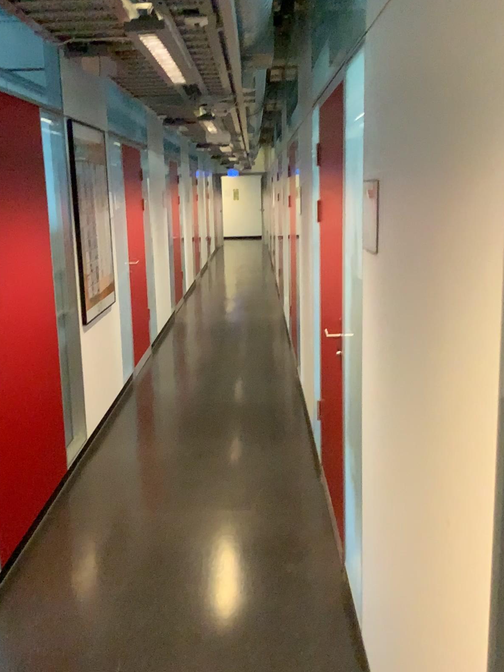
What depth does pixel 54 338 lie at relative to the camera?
12.0 feet

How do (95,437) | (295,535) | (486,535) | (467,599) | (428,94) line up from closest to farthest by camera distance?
(486,535), (467,599), (428,94), (295,535), (95,437)

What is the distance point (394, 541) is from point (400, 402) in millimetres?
392

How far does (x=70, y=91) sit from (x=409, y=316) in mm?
3352

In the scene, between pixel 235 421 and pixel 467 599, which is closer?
pixel 467 599

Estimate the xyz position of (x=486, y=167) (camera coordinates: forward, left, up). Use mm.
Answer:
(996, -350, 252)

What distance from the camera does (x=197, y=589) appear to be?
9.55 feet

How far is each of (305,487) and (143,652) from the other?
1.53 m

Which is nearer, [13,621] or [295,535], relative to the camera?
[13,621]

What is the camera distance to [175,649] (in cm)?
255

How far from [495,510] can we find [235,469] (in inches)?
125

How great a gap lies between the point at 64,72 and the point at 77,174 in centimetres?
62

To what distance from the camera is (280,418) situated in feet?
16.3

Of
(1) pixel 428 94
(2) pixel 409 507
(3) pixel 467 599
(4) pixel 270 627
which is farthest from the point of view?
(4) pixel 270 627

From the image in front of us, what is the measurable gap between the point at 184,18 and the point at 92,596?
2330 mm

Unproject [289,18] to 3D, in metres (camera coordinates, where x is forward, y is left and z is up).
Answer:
(4.01, -0.23, 1.93)

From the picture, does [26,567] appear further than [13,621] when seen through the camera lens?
Yes

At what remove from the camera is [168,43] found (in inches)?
110

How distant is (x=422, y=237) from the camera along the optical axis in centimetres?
140

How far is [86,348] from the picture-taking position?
14.8 ft

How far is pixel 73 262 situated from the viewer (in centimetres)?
425

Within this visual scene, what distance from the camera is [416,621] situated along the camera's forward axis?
1568 millimetres

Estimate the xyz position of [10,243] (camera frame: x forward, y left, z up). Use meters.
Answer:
(3.10, 1.12, 0.43)
